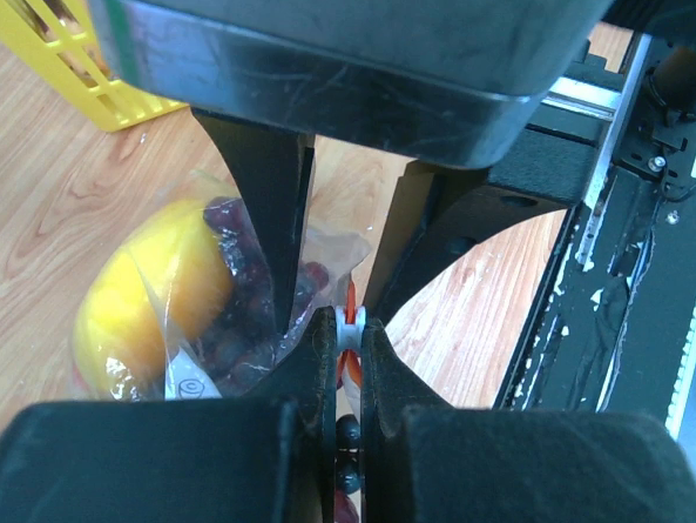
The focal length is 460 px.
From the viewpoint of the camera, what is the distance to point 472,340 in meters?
0.36

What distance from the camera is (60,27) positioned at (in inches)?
10.20

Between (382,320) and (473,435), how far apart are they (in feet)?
0.44

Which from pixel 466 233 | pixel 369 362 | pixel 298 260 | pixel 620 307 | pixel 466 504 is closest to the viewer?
pixel 466 504

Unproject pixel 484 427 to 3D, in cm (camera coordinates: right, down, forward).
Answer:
(1.0, 1.2, 3.2)

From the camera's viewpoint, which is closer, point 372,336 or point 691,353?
point 372,336

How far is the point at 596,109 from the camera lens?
0.301 feet

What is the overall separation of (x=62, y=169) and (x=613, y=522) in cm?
43.1

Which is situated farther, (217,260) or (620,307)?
(620,307)

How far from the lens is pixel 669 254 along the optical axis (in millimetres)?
391

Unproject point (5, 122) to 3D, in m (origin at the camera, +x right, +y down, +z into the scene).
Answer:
(-0.283, -0.114, 0.377)

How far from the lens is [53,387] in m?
0.32

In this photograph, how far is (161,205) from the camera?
1.208ft

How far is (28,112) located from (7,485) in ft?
1.48

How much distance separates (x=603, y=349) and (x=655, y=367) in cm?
4.3

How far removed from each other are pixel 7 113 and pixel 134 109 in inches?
4.62

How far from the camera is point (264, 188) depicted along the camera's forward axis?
11.7cm

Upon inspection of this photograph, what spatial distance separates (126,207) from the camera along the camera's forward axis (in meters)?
0.36

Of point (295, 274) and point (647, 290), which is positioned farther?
point (647, 290)

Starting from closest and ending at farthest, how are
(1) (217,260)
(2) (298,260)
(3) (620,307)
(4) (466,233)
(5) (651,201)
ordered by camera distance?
(4) (466,233) → (2) (298,260) → (1) (217,260) → (3) (620,307) → (5) (651,201)

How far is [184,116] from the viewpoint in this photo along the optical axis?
392 mm

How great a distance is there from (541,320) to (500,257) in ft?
0.20

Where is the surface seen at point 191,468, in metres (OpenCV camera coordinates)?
(-0.011, 0.014, 0.031)
